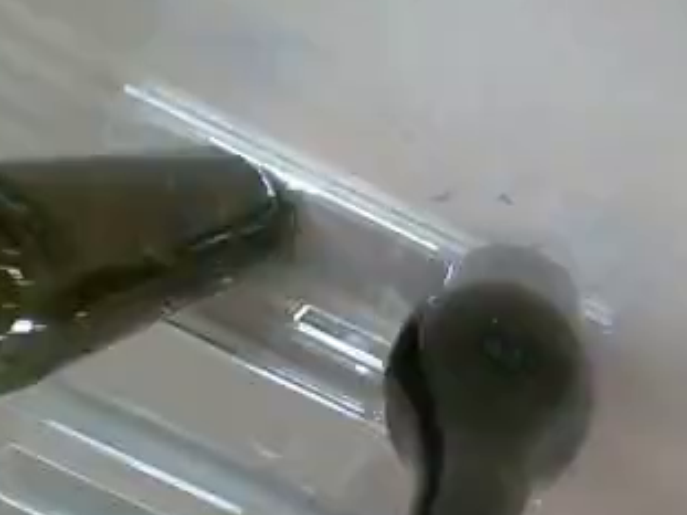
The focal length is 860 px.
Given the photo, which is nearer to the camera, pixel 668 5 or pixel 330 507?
pixel 668 5

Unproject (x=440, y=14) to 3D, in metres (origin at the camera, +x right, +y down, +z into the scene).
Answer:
(0.053, -0.128, 0.469)

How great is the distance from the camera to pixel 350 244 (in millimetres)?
493

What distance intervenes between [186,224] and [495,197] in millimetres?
185

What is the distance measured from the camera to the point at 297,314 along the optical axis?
1.654 feet

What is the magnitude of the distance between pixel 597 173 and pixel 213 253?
0.701ft

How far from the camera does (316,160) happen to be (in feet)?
1.61

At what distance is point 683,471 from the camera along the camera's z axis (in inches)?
18.43

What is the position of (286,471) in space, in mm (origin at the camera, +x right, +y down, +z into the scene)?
(-34, 130, 517)

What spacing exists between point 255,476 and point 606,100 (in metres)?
0.30

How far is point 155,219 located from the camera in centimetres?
33.7

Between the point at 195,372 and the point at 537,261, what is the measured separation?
0.693 ft

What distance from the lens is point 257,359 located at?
0.51 metres

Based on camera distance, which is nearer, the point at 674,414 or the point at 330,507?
the point at 674,414

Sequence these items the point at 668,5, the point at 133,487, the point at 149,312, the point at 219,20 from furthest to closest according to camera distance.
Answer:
the point at 133,487 > the point at 219,20 > the point at 668,5 > the point at 149,312

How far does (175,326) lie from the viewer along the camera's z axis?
519 millimetres

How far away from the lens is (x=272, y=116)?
1.620 feet

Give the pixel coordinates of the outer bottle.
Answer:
(482, 416)
